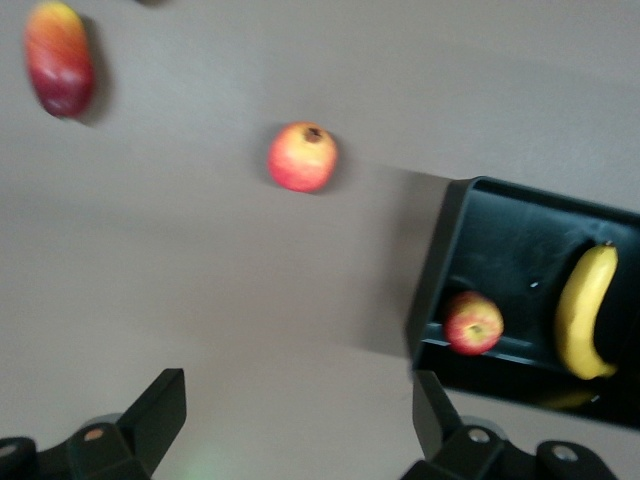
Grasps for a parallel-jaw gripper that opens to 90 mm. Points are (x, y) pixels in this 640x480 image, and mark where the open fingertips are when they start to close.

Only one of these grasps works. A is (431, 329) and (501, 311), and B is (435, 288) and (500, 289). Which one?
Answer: A

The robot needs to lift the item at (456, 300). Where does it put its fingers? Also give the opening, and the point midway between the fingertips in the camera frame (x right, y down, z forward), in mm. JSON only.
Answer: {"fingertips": [[436, 339], [496, 298]], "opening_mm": 90, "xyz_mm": [180, 95, 488]}

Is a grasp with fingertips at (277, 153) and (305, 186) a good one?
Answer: No

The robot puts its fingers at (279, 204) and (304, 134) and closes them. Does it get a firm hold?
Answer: No

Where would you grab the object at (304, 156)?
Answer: [[294, 117], [309, 196]]

